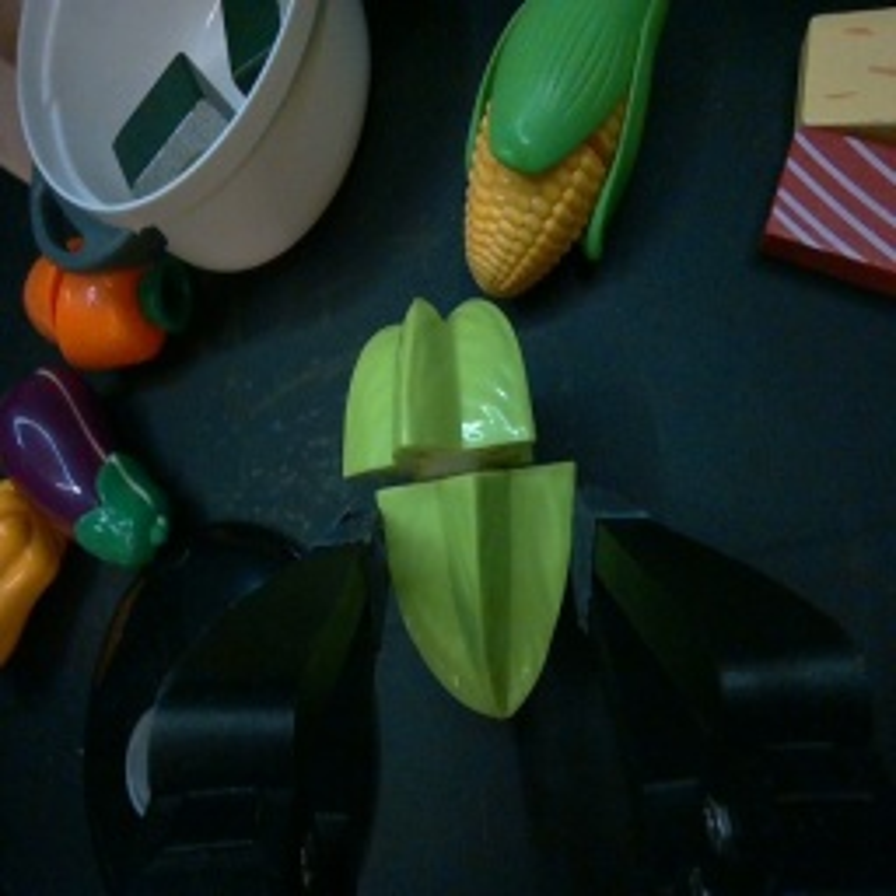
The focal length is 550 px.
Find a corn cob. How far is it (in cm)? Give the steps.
Pixel: (519, 225)
Edges: (470, 180), (593, 207)
Apparent span = √((593 − 470)² + (207 − 180)²) = 126 px
Real span ≈ 3.6 cm
Depth = focal length × real span / apparent span = 550 × 3.6 / 126 = 15.7 cm
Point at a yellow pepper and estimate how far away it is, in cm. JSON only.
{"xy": [33, 547], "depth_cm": 21.3}
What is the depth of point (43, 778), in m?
0.22
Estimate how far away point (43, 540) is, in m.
0.21
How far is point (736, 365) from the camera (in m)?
0.15
